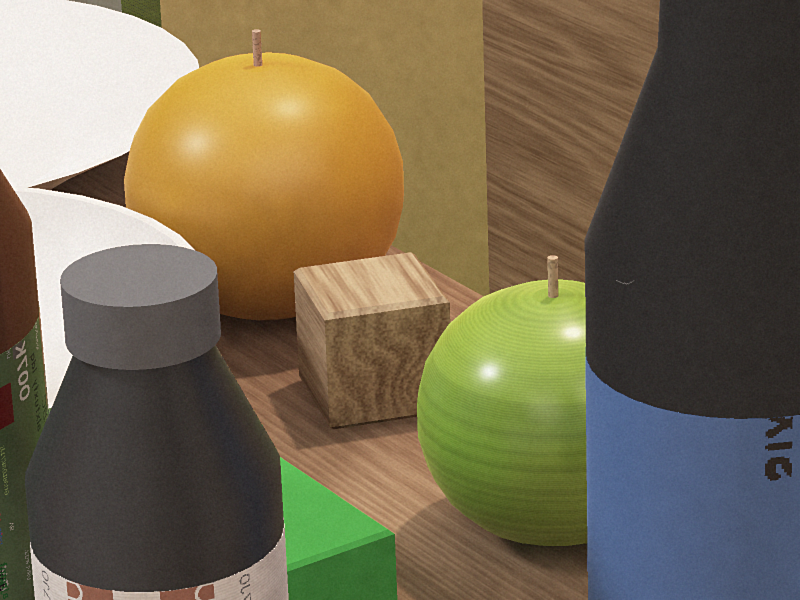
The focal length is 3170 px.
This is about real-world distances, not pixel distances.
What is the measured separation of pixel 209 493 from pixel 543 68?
866 mm

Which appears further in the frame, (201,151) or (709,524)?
(201,151)

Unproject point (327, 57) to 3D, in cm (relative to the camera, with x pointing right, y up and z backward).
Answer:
(-4.9, 16.3, -212.9)

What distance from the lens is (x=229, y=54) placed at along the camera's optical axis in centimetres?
224.4

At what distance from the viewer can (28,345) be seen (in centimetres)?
63.8

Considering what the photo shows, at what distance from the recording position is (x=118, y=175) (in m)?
1.02

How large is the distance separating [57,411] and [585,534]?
19.4cm

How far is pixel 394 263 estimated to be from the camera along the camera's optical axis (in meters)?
0.86

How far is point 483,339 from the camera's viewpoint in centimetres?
76.1

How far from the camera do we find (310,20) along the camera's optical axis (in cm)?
213.5

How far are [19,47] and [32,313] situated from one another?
1.555 ft

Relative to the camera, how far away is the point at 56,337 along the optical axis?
2.901 feet

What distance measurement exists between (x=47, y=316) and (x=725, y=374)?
34.4cm

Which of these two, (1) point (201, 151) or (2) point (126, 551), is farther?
(1) point (201, 151)

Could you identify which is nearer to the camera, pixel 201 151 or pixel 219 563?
pixel 219 563

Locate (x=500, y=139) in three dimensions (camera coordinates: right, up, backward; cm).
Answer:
(4.7, 7.6, -149.6)

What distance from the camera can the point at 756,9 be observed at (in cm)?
57.1
